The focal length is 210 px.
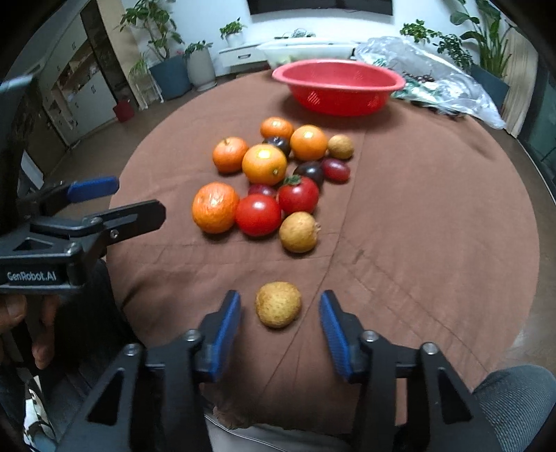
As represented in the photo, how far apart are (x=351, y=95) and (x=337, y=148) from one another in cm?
8.9

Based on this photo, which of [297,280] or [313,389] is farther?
[297,280]

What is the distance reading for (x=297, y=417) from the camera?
0.295 feet

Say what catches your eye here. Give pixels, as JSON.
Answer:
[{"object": "empty red basin", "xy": [337, 85]}, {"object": "clear plastic bag", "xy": [434, 74]}]

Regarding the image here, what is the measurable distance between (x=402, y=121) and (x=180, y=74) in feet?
8.27

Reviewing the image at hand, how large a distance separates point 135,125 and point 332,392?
2690 millimetres

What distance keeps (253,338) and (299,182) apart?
0.11m

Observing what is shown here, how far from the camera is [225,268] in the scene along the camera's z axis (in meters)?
0.16

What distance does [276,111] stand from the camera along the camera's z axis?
29.8 centimetres

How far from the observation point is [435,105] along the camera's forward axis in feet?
0.80

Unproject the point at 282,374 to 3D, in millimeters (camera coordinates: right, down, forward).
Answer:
(3, 91, 108)

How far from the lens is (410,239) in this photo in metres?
0.15

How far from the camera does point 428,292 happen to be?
12.1 cm

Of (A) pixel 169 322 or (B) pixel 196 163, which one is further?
(B) pixel 196 163

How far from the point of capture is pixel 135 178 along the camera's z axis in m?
0.26

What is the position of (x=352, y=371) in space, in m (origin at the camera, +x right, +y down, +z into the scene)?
(0.027, 0.052, 0.061)

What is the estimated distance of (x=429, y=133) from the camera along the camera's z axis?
0.23 m

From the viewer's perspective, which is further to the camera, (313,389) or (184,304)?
(184,304)
